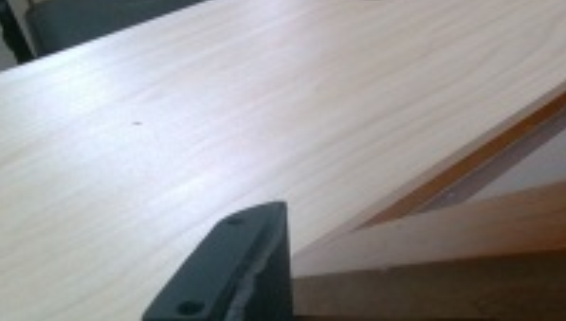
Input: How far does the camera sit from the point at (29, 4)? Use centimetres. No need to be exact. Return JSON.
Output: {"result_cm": 156}
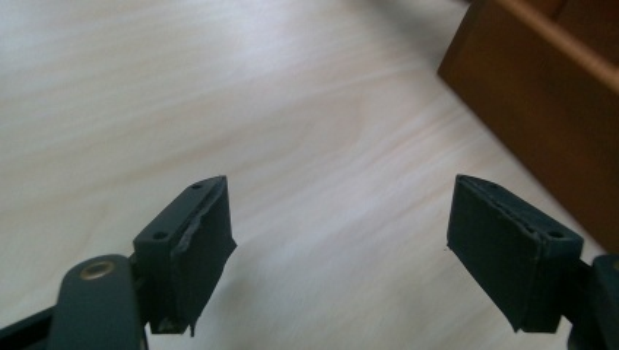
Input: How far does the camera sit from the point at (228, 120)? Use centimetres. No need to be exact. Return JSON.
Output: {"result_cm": 16}
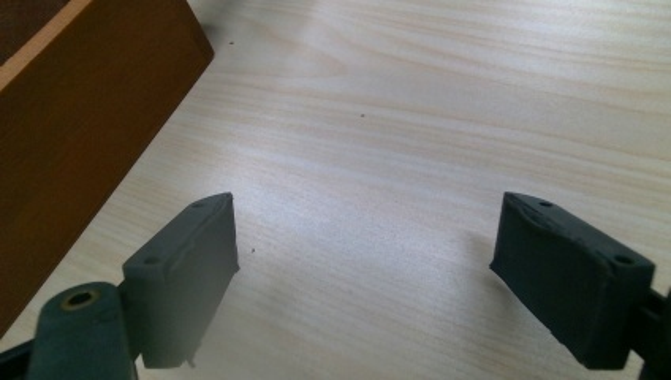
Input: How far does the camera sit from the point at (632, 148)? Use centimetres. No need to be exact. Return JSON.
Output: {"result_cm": 12}
